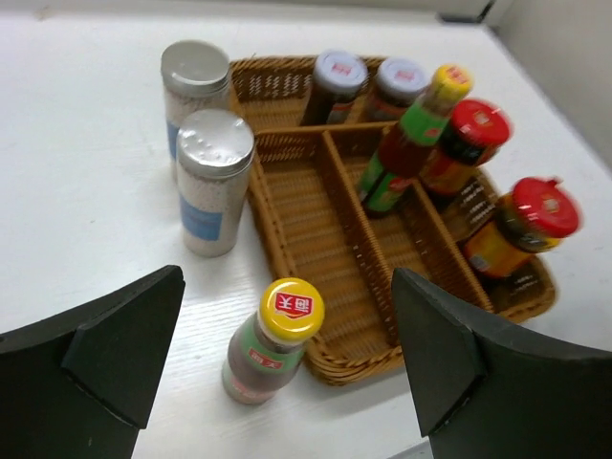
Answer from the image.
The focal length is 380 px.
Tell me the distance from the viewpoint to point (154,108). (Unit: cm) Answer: 47.5 centimetres
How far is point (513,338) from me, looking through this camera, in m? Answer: 0.076 metres
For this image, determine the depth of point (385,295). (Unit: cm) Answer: 37.1 centimetres
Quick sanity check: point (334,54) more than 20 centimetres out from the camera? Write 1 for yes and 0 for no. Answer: 1
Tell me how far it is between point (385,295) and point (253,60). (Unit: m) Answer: 0.331 metres
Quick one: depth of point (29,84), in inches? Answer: 17.7 inches
